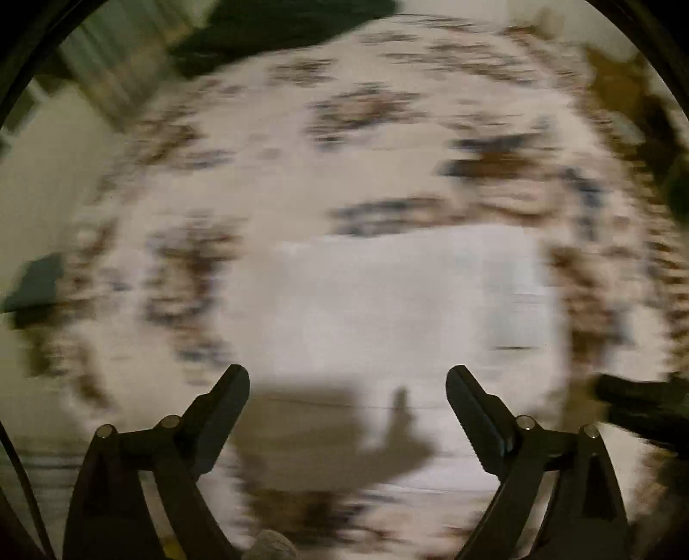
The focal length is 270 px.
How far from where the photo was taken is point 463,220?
25.1 centimetres

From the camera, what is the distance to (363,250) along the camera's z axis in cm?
26.4

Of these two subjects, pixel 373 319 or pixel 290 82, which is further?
pixel 290 82

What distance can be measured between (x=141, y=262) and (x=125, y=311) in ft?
0.285

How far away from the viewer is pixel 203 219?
0.331m

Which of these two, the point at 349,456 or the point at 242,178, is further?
the point at 242,178

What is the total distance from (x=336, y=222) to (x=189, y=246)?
0.703ft

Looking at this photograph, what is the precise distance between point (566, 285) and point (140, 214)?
0.676 m

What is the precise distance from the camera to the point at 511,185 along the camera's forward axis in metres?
0.254

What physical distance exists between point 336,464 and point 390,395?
0.275 feet

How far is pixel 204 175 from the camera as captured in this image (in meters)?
0.367

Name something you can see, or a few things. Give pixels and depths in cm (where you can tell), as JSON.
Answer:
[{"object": "floral bedspread", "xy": [266, 141], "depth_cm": 36.2}, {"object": "dark green garment", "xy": [275, 29]}, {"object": "white pants", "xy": [400, 302], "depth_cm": 23.9}]

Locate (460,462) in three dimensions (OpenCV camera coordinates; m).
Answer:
(0.101, 0.151, 0.182)

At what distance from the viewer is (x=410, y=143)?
305 mm

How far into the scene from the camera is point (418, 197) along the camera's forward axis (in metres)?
0.272

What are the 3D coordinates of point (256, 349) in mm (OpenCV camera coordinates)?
(-92, 58, 255)

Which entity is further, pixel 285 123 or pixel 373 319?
pixel 285 123

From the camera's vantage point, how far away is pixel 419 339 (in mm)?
225
